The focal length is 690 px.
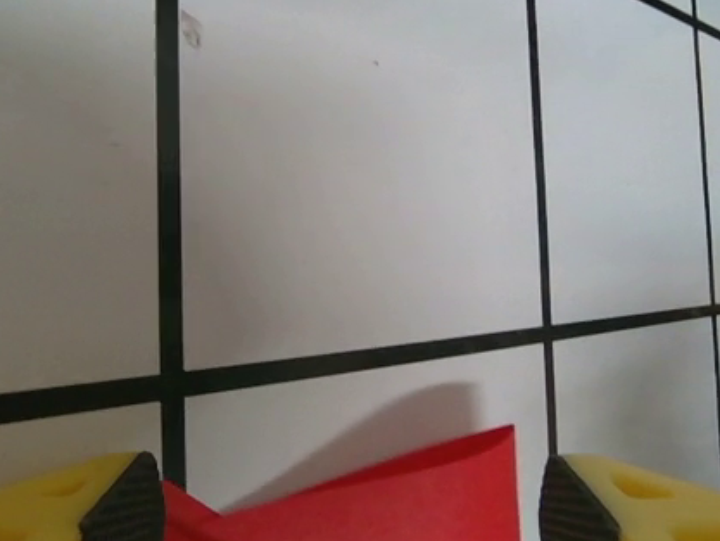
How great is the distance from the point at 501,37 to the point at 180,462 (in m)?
0.12

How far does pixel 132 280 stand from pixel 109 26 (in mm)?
38

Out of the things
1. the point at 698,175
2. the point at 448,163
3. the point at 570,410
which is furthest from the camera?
the point at 698,175

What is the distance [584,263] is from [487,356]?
0.05 metres

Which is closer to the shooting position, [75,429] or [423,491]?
[75,429]

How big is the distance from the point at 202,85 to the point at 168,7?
0.043 ft

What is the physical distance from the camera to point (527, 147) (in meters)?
0.17

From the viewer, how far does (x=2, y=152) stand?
8.8 cm

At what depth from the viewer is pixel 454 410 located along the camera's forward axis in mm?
147

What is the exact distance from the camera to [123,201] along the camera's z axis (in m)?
0.10

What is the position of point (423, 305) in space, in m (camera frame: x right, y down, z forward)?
(0.013, 0.007, 0.141)

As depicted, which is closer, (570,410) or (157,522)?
(157,522)

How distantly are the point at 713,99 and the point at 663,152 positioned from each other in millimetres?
48

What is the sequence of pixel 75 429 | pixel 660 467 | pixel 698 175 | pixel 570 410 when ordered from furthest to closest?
pixel 698 175
pixel 660 467
pixel 570 410
pixel 75 429

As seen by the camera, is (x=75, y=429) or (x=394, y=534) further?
(x=394, y=534)

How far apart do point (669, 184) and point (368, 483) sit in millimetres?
148

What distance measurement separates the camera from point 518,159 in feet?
0.54

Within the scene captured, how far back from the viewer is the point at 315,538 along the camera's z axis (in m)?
0.12

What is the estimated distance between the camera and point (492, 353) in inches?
6.13

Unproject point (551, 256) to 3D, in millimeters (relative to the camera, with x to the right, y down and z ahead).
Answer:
(48, -4, 172)

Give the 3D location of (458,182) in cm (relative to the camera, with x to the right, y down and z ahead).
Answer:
(2.1, -1.9, 14.9)

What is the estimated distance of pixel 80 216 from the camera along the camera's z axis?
0.10 meters

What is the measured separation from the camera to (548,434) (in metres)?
0.17
